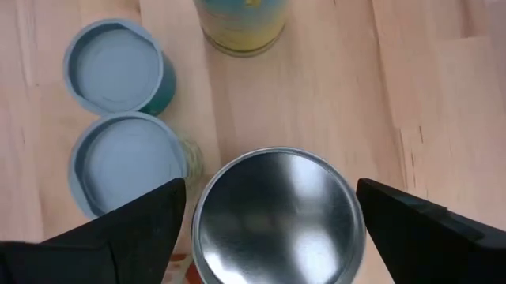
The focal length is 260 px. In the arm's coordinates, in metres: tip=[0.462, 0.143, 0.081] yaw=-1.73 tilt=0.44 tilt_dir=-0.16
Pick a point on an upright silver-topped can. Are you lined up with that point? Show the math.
Upright silver-topped can: at (278, 217)
Spot straight below the gripper: (274, 187)
Offset right in the image ≈ 0.002 m
Offset up in the image ≈ -0.012 m
Image right, in the arm's axes = (cos(yaw), sin(yaw)) = (cos(-1.73), sin(-1.73)) = (-0.159, -0.987)
Image up, in the arm's axes = (-sin(yaw), cos(yaw)) = (0.987, -0.159)
Move = offset right * image right + offset up * image up = 0.002 * (-0.159, -0.987) + (-0.012) * (0.987, -0.159) = (-0.012, 0.000) m
Goal = tip + move = (0.462, 0.143) + (-0.012, 0.000) = (0.450, 0.143) m
Length of the move = sqrt((-0.012)^2 + 0.000^2) = 0.012 m
Lined up (within 0.02 m)? 0.012 < 0.02, so yes
